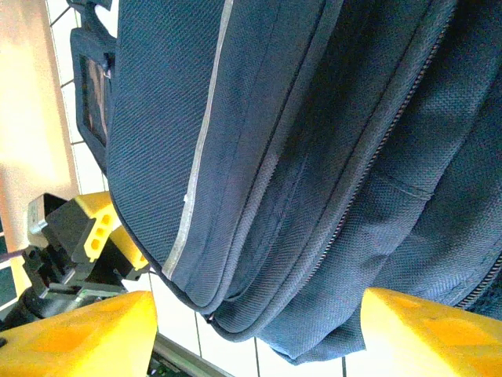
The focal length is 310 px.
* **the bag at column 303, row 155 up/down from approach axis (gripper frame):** up by 3.3 centimeters
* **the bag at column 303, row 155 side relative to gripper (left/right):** right
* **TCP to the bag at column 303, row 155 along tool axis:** 4.0 centimeters
